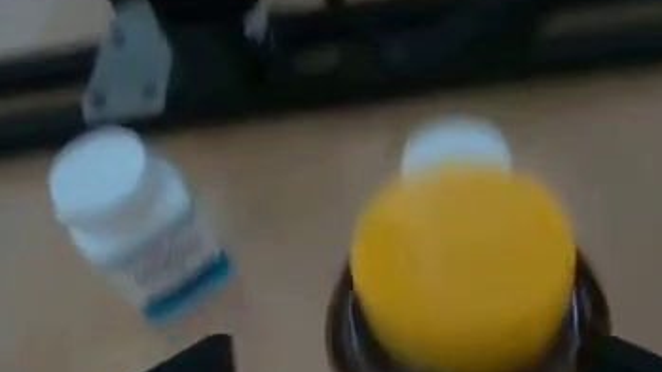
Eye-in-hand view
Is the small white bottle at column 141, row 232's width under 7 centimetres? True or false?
True
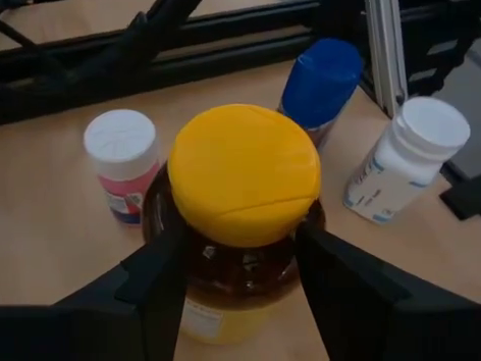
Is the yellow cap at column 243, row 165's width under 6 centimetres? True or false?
True
